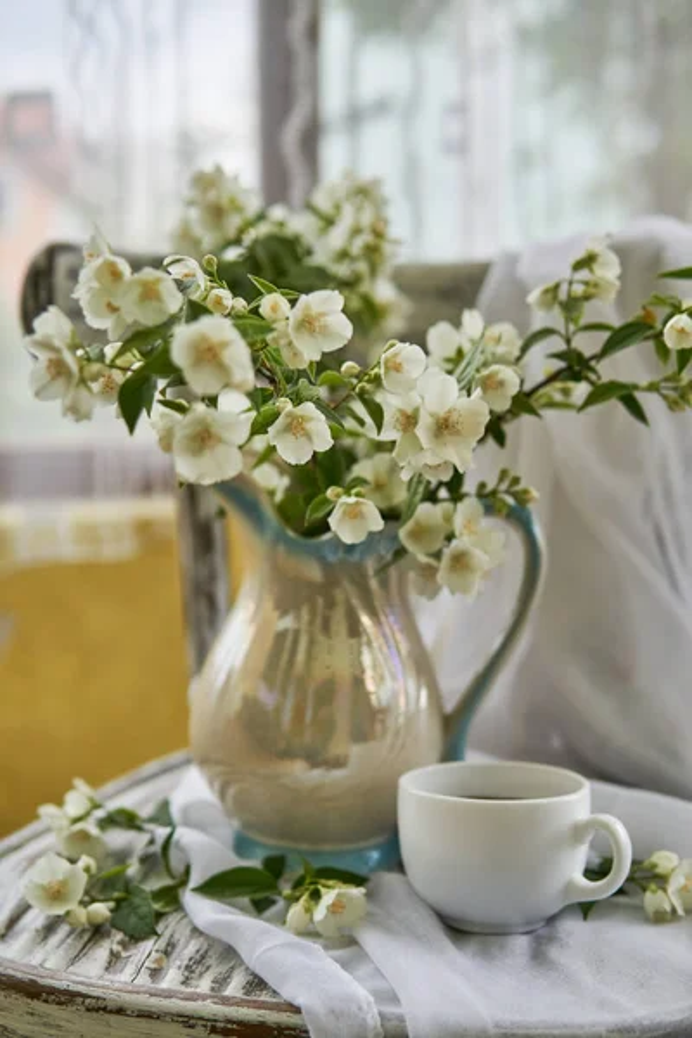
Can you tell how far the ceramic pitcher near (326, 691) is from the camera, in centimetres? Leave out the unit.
88.1
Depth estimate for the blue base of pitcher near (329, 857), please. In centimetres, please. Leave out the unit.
89.6
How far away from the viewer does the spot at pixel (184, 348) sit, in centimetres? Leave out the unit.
68.5
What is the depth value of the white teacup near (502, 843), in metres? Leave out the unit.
0.807
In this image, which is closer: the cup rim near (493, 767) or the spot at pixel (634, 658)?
cup rim near (493, 767)
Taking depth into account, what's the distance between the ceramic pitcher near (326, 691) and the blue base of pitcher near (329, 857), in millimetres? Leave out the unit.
84
